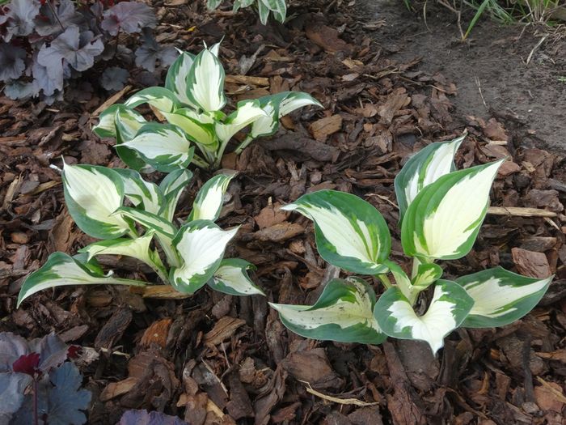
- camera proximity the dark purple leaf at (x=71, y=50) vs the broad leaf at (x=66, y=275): The broad leaf
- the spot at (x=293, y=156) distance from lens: 127 cm
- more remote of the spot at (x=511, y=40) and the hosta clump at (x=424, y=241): The spot at (x=511, y=40)
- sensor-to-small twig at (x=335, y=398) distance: 95 cm
